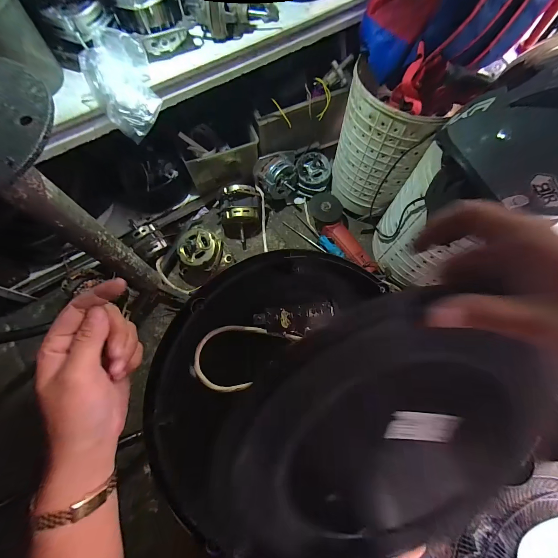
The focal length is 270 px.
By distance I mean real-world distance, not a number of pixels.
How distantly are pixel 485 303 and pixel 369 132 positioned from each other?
1.888ft

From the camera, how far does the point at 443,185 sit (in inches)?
19.01

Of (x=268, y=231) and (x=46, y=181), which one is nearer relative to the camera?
(x=46, y=181)

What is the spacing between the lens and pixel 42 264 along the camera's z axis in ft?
2.709

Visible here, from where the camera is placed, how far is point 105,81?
1.487ft

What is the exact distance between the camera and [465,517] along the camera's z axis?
0.247 meters

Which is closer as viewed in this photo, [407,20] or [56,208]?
[56,208]

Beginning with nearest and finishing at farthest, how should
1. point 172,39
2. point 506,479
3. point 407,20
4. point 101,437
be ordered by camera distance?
point 101,437, point 506,479, point 407,20, point 172,39

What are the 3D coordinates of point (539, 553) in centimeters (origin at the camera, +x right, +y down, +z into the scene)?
(69.2, 72.9, 71.1)

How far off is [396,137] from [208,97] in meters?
0.490

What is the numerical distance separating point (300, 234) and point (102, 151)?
1.851 feet

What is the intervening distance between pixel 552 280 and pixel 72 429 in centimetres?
31.9

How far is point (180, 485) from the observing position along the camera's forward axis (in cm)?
24.5

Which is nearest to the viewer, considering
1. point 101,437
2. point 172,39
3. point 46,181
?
point 101,437

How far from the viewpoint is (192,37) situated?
1.868ft

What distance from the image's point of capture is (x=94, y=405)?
20.2 cm

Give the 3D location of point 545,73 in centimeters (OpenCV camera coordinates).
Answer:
(36.0, -27.7, 36.0)

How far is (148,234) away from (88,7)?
1.466 feet

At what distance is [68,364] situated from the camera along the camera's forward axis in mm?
200

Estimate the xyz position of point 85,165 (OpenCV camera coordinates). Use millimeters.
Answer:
(-454, -267, 627)

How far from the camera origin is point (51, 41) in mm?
494

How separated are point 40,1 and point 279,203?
2.090ft
